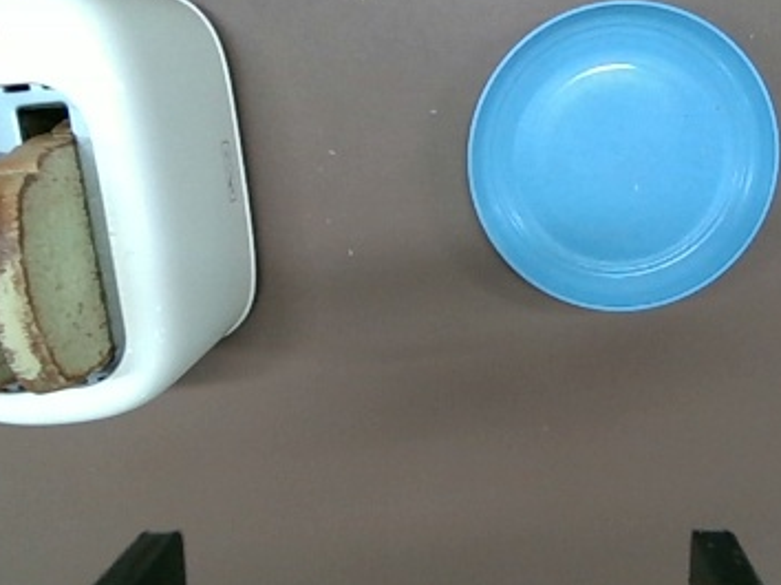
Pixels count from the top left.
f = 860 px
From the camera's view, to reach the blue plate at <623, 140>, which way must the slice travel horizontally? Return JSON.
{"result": "right"}
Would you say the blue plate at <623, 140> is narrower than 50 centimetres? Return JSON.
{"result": true}
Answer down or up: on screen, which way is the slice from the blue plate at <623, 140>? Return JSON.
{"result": "down"}
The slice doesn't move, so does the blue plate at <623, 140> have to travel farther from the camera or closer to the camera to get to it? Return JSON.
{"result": "closer"}
